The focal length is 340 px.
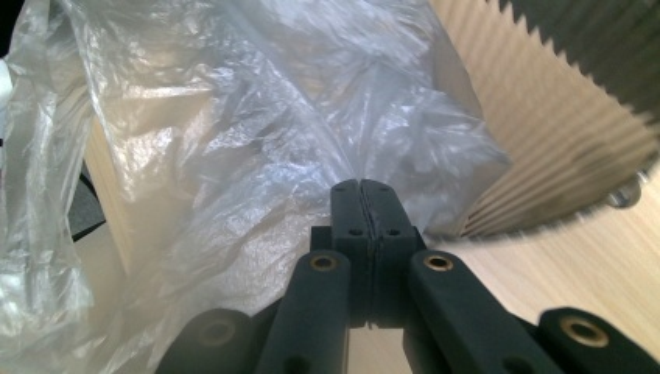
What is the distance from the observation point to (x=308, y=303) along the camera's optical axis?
0.061 meters

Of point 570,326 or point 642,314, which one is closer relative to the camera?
point 570,326

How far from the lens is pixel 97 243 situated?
0.461 m

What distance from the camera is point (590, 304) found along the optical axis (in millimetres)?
333

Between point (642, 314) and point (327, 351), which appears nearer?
point (327, 351)

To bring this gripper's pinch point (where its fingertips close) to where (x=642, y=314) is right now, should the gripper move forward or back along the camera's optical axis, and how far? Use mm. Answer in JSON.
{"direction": "forward", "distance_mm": 213}

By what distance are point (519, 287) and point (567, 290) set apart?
0.046 metres

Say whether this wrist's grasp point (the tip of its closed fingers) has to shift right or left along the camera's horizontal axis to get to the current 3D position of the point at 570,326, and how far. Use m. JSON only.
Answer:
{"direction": "right", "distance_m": 0.031}

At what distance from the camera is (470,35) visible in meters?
0.446

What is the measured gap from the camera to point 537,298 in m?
0.339

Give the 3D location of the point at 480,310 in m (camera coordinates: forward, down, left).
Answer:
(0.058, 0.021, -0.026)

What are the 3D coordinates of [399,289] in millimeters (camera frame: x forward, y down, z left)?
(83, 25, -17)

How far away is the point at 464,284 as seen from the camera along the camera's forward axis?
0.065 metres

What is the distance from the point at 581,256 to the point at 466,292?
1.231ft

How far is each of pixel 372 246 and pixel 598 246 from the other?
1.260 feet

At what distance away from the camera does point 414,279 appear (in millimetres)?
70

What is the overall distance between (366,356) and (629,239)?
0.982ft

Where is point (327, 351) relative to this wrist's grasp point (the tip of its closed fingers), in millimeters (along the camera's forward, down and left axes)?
(-62, 18, 9)

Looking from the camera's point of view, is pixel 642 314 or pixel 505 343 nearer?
pixel 505 343

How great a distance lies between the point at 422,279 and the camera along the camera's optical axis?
68 millimetres

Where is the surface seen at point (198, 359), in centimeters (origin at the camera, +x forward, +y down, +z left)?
(5.1, 2.6, 2.0)

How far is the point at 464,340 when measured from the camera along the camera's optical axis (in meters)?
0.051

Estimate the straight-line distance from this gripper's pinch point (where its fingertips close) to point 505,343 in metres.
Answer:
0.067
